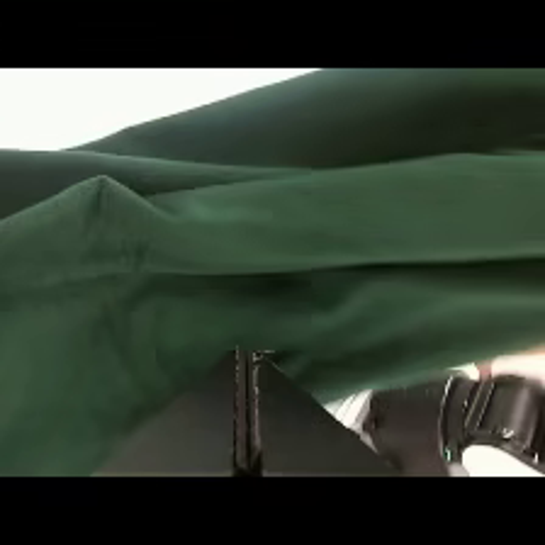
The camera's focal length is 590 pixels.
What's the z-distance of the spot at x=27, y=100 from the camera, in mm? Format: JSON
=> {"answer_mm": 286}
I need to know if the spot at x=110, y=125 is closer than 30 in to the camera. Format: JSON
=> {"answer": true}
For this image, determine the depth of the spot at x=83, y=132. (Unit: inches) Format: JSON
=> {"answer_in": 12.2}
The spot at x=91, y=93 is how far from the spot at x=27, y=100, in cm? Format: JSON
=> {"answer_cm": 3.9}
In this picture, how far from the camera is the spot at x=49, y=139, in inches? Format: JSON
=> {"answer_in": 11.6}
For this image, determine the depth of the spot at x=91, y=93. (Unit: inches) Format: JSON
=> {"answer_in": 12.4}
